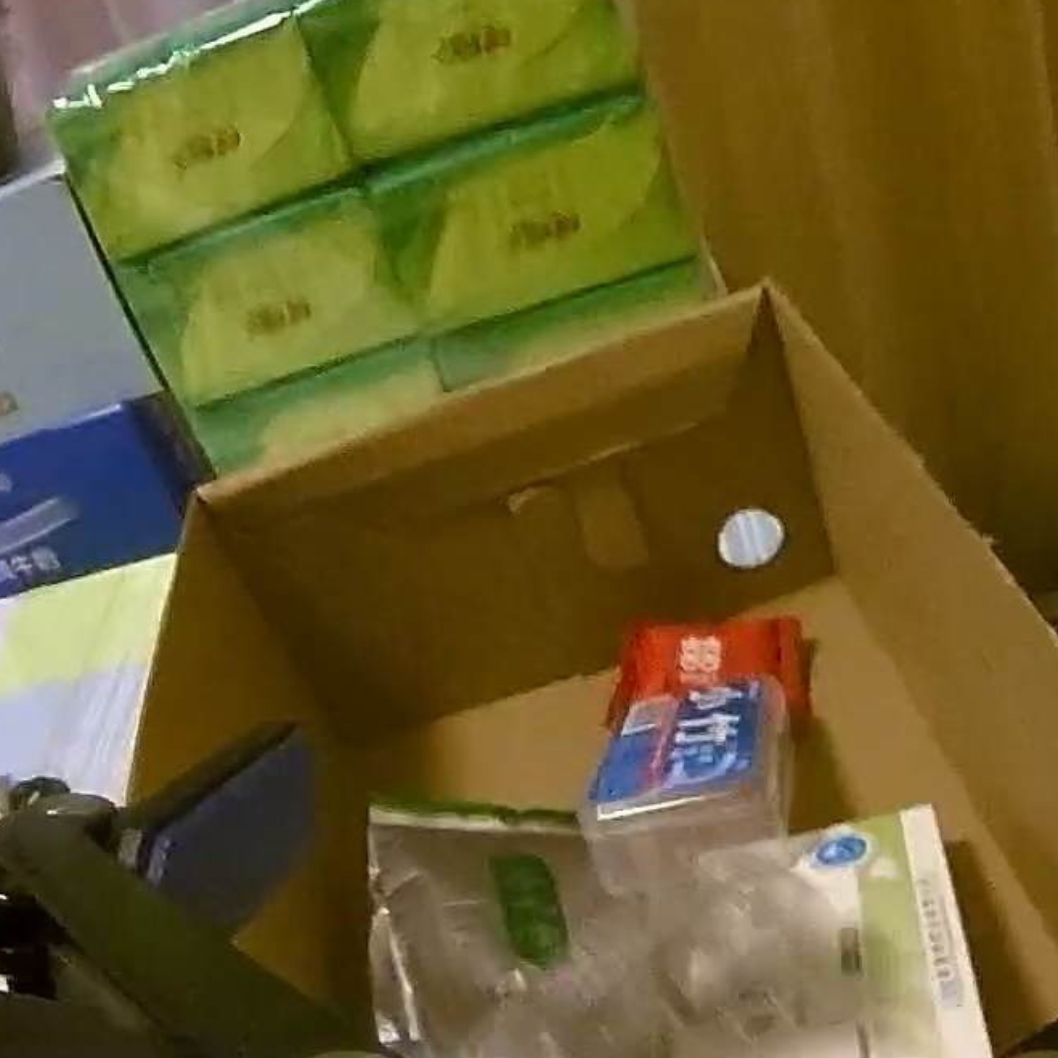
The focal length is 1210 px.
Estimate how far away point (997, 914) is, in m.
0.325
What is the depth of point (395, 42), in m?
0.478
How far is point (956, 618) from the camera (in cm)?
31.0
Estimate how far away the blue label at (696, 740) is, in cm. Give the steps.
Real span ~ 4.8 cm
Endpoints: (604, 754), (758, 731)
Span in the image = sqrt((758 - 604)**2 + (754 - 731)**2) = 156 px
Distance = focal length * real span / span in the image = 1210 * 4.8 / 156 = 37.2 cm
